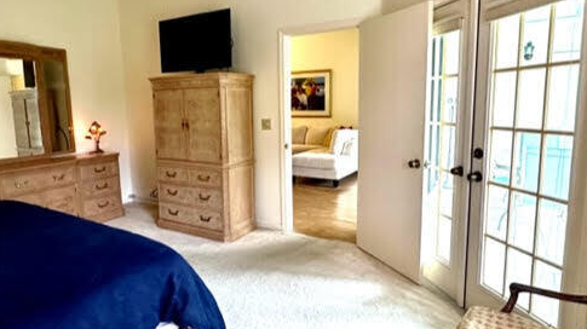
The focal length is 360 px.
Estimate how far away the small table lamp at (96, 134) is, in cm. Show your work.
Opposite edges: (98, 121), (93, 151)
Actual span ≈ 35.7 cm
Span in the image = √((98 − 93)² + (151 − 121)²) = 30 px
Depth = focal length × actual span / span in the image = 360 × 35.7 / 30 = 428.4 cm
